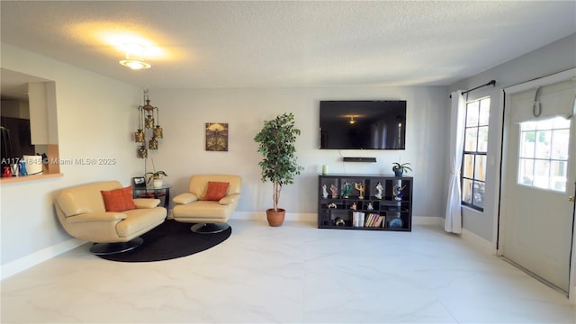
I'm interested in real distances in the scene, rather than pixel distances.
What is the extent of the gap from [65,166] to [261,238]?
2.75 meters

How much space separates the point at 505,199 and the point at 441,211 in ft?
4.60

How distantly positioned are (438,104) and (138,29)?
14.6ft

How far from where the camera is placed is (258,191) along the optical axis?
4.82 m

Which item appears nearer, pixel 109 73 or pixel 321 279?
pixel 321 279

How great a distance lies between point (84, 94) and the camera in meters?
3.63

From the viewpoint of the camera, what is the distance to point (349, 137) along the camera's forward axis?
4.55 m

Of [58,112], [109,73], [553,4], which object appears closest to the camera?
[553,4]

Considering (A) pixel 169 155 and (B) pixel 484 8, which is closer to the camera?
(B) pixel 484 8

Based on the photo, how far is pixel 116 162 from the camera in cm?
426

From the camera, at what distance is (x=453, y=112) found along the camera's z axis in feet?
13.1

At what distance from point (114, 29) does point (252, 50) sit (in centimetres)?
127

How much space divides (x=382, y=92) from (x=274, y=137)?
2.02 metres

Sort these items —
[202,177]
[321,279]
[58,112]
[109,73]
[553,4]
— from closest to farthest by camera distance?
[553,4], [321,279], [58,112], [109,73], [202,177]

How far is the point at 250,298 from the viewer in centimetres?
234

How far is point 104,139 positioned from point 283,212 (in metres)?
3.04

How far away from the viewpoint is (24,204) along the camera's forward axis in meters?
2.89

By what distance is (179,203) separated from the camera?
13.3 feet

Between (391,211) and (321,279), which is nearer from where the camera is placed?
(321,279)

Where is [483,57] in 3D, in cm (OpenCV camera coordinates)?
(226, -121, 301)

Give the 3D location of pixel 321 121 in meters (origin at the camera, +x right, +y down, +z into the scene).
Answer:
(0.59, -0.71, 4.59)

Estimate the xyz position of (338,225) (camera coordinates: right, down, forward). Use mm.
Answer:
(856, 1068, 4391)

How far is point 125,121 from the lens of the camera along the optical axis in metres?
4.45
